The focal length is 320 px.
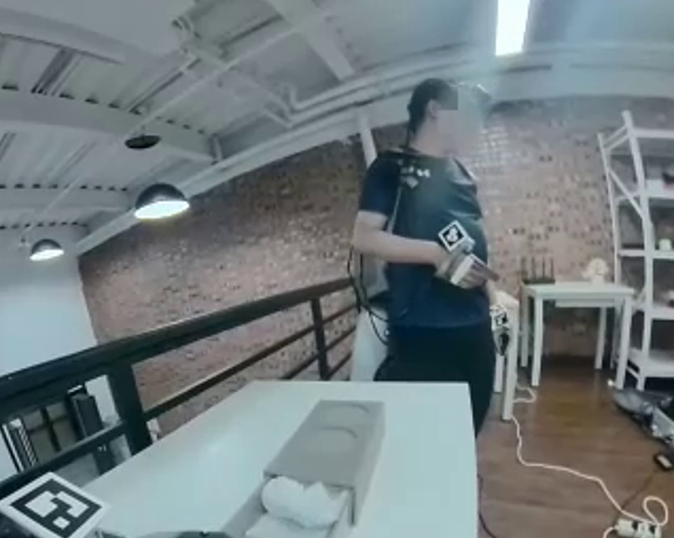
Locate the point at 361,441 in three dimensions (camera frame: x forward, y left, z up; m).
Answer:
(0.377, -0.042, -0.209)

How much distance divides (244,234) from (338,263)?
1.042 meters

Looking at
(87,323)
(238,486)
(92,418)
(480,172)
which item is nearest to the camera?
(238,486)

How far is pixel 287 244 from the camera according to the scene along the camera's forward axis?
3317 mm

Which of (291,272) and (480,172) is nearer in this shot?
(480,172)

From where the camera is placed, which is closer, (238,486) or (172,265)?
(238,486)

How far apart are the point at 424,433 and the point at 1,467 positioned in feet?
16.698

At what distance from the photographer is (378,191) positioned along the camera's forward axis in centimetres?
105.4

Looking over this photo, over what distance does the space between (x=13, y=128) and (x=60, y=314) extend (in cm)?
328.7

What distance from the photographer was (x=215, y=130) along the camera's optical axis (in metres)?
3.343

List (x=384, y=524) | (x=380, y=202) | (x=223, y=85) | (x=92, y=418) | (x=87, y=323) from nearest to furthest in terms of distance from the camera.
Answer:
(x=384, y=524) < (x=380, y=202) < (x=223, y=85) < (x=92, y=418) < (x=87, y=323)

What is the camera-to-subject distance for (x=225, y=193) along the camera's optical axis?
3481 millimetres

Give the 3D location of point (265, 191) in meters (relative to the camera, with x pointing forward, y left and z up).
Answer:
(3.372, 0.684, 0.808)

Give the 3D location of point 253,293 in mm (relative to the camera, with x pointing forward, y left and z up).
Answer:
(3414, 874, -240)

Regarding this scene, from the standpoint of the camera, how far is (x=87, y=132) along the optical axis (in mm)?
1988

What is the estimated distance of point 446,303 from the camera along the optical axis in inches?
39.88

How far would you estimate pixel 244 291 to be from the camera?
3.433 meters

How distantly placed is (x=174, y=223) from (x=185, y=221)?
163 mm

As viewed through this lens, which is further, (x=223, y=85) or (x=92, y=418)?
(x=92, y=418)

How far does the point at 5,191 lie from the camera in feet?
7.572

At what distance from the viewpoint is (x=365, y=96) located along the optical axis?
2742mm

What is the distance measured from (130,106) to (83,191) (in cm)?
165.3

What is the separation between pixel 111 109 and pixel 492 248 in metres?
3.186
